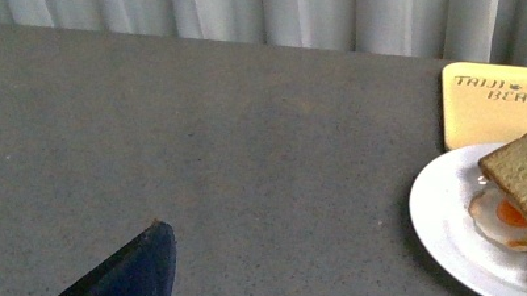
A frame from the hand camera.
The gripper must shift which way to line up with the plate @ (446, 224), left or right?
right
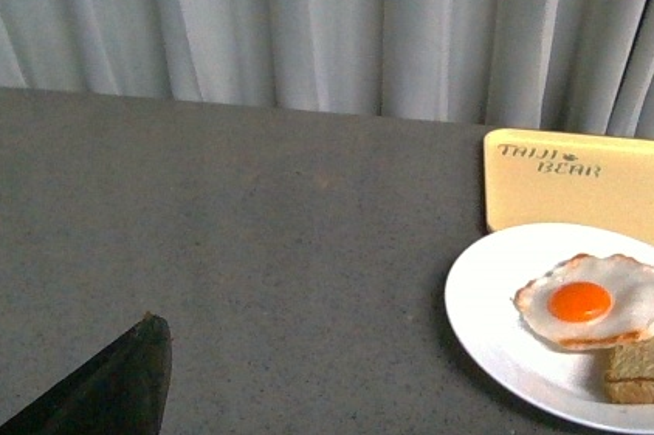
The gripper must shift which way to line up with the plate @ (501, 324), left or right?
right
